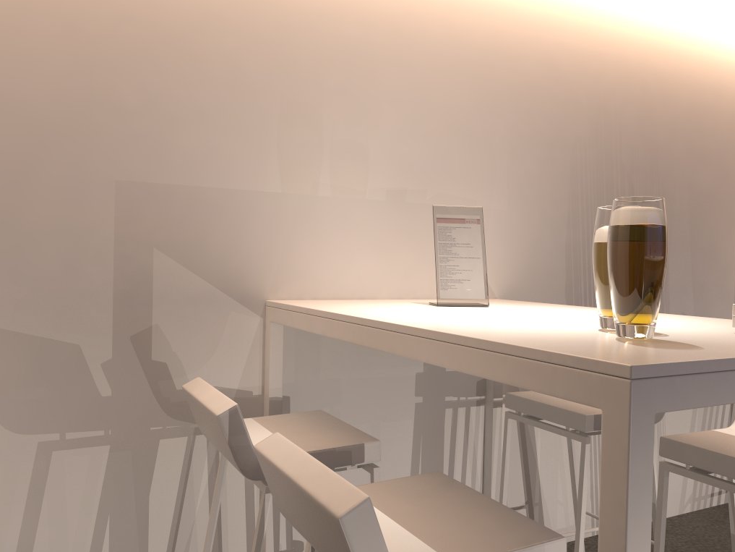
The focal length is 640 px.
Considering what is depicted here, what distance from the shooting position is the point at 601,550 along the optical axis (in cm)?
90

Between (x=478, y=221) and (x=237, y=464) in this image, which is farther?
(x=478, y=221)

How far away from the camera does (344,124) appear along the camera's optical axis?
7.55 ft

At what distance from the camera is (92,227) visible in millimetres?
1924

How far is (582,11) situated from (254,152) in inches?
65.9

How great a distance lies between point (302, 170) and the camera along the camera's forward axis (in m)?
2.23

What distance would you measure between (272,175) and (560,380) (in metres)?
1.45

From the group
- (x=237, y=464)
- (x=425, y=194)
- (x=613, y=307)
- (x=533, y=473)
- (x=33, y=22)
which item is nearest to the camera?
(x=613, y=307)

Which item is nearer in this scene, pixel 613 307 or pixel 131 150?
pixel 613 307

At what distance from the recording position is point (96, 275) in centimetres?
193

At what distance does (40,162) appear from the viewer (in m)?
1.85

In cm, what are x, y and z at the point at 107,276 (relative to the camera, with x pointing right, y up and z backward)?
(-79, 0, -195)

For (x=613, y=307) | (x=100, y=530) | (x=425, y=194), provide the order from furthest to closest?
1. (x=425, y=194)
2. (x=100, y=530)
3. (x=613, y=307)

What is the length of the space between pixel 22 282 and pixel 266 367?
0.78m

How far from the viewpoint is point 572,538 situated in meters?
2.88

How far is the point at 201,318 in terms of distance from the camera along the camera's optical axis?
2081mm

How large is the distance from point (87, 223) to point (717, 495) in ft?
10.9

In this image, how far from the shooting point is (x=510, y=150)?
2659 mm

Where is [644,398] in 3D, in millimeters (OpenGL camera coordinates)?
(375, -166, -868)

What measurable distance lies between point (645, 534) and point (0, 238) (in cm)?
176

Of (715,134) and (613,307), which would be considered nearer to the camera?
(613,307)

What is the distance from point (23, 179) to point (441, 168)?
1.45 metres

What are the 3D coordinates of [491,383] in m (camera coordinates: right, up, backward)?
(0.50, -0.44, -2.60)
